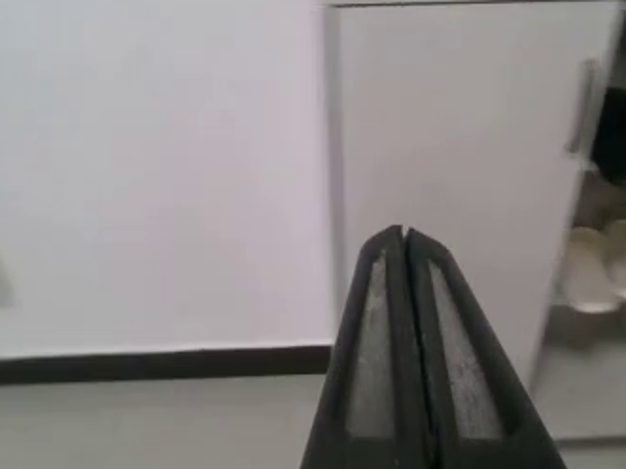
Query: For the spot at pixel (214, 301) and the spot at pixel (538, 167), whose distance to the camera is larger? Answer in a sentence.
Result: My answer is the spot at pixel (214, 301).
Query: For the spot at pixel (239, 114) and the spot at pixel (507, 214), whose distance to the camera is larger? Answer in a sentence.
Result: My answer is the spot at pixel (239, 114).
Query: For the spot at pixel (61, 278) and the spot at pixel (263, 65), whose distance to the camera is larger? Answer in a sentence.
Result: My answer is the spot at pixel (61, 278).
